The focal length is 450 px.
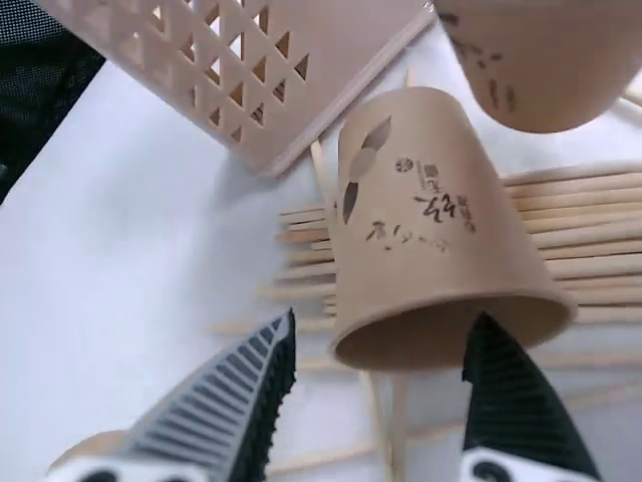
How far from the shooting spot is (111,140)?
364 millimetres

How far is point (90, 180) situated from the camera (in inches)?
14.14

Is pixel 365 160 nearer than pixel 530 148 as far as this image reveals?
Yes

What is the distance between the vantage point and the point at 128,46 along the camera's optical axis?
0.18 m

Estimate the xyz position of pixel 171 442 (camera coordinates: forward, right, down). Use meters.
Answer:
(0.082, -0.027, 0.036)

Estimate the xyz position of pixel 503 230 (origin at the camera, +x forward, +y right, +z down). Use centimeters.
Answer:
(12.2, 4.9, -0.3)

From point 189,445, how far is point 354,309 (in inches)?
2.30

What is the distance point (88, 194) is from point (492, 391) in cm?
34.5

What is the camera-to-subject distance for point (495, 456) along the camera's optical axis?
0.251 feet

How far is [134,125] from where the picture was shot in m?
0.35

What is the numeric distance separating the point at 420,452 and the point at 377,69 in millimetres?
183

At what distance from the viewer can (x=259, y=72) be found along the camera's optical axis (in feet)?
0.69

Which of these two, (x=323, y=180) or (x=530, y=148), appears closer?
(x=530, y=148)

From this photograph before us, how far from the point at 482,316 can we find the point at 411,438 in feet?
0.26

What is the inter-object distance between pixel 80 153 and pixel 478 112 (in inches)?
12.80

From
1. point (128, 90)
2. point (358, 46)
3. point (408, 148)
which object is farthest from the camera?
point (128, 90)

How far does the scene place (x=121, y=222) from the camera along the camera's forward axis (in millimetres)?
319

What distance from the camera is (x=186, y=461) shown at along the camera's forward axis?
78 mm

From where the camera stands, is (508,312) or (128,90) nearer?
(508,312)

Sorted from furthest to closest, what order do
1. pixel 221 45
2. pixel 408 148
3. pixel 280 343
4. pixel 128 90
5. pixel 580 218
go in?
pixel 128 90 → pixel 221 45 → pixel 580 218 → pixel 408 148 → pixel 280 343

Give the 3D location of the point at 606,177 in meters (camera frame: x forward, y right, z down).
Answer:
(0.172, 0.108, -0.024)

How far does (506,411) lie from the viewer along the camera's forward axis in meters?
0.09

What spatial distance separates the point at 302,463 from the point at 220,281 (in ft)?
0.35
